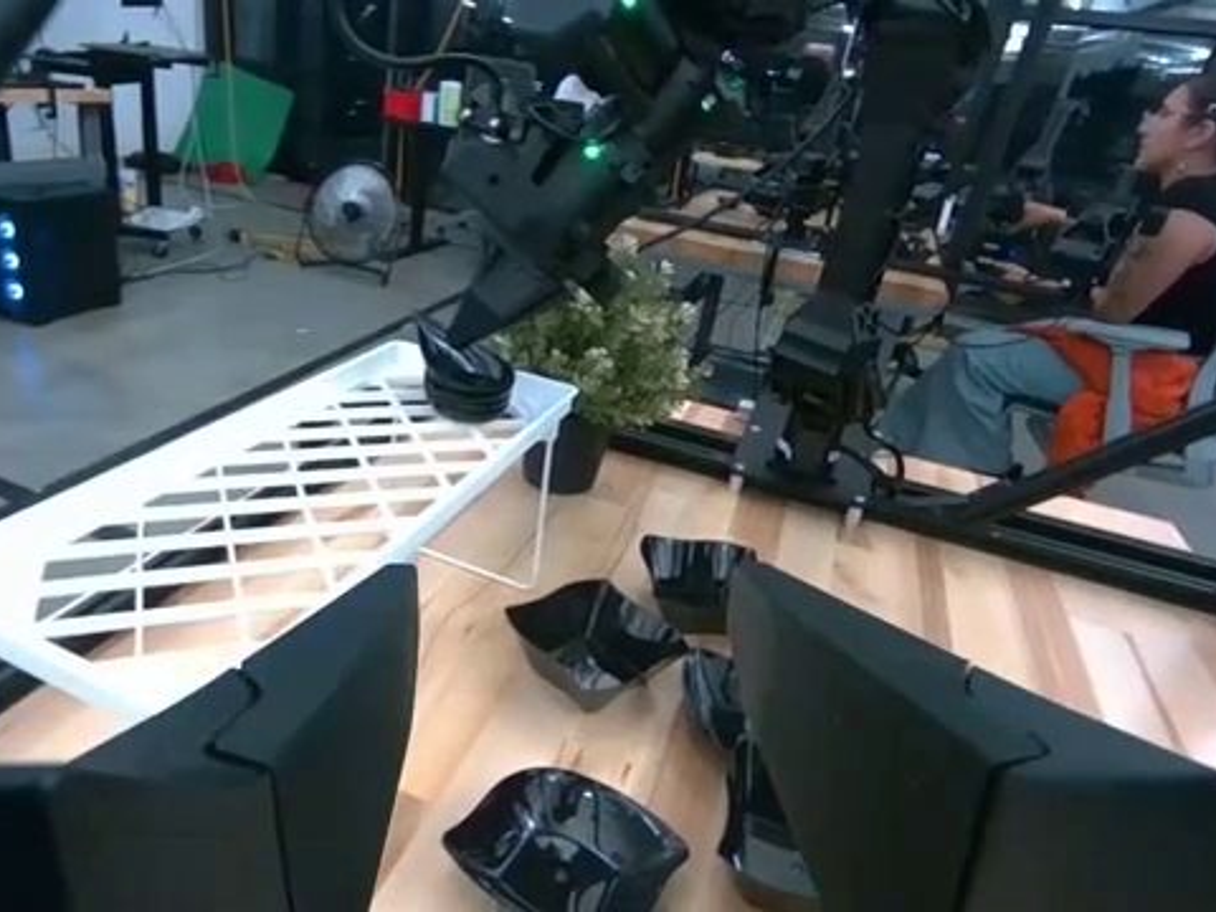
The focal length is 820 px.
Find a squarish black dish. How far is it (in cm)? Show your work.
Location: (596, 642)
Endpoints: (535, 671), (637, 605)
Span in the image = sqrt((637 - 535)^2 + (671 - 605)^2) = 121 px
True span: about 7.8 cm
Depth = focal length * true span / span in the image = 820 * 7.8 / 121 = 52.9 cm
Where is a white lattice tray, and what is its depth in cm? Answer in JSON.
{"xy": [272, 515], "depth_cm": 36.5}
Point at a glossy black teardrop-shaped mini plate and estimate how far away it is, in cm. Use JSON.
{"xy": [687, 566], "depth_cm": 56.6}
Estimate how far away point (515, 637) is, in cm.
52.8
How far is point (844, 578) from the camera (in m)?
0.62
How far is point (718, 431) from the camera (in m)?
0.81
